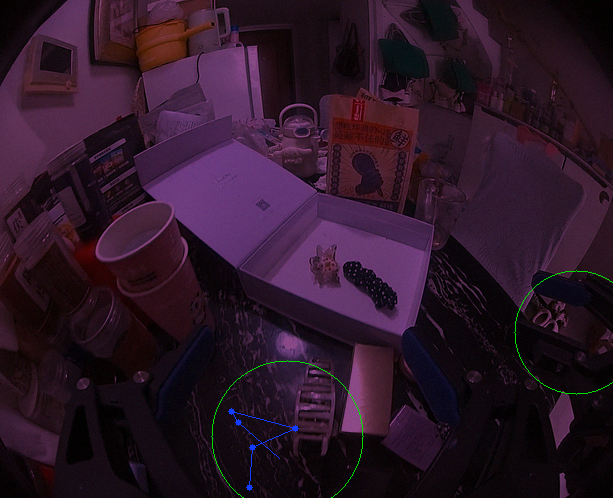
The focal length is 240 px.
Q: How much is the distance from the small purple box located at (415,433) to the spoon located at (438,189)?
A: 39 cm
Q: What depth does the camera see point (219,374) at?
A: 25 cm
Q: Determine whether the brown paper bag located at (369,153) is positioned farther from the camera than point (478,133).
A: no
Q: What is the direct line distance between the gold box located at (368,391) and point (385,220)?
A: 29 cm
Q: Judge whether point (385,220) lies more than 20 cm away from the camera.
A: yes
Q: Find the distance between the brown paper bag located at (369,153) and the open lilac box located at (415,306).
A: 26 cm
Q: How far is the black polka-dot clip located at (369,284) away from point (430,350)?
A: 23 cm
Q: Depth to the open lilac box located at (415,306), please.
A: 26 cm
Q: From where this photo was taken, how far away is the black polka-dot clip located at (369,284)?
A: 31 cm
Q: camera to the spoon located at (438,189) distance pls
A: 37 cm
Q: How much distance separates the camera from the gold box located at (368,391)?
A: 19 cm
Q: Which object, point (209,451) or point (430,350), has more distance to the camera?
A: point (209,451)
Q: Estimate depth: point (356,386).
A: 20 cm
